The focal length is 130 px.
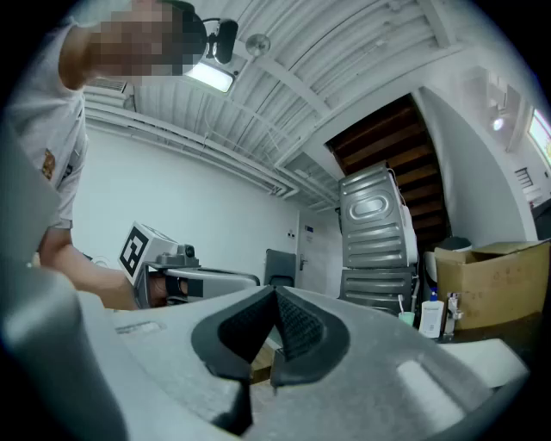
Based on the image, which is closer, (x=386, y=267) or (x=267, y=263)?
(x=386, y=267)

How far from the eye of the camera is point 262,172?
7.454ft

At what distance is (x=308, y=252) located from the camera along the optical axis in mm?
2974

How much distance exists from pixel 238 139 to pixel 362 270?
2.397 meters

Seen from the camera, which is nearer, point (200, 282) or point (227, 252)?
point (200, 282)

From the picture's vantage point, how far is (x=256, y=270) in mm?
2083

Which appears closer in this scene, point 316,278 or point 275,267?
point 275,267

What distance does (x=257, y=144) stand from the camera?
1.988 m

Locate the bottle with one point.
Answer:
[430,317]

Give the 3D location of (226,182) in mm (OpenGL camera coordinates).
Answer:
(-889, 658, -2176)

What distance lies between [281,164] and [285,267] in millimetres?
1744

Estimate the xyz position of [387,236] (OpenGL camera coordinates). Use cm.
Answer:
(77.2, -12.0, -74.0)

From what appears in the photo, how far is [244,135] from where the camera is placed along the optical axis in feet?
6.050

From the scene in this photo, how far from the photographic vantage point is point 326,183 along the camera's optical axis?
2712mm

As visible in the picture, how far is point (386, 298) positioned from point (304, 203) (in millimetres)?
2857

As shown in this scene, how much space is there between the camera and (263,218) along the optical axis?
2.429m

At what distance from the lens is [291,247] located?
8.765ft

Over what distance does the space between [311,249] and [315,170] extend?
181.6 cm
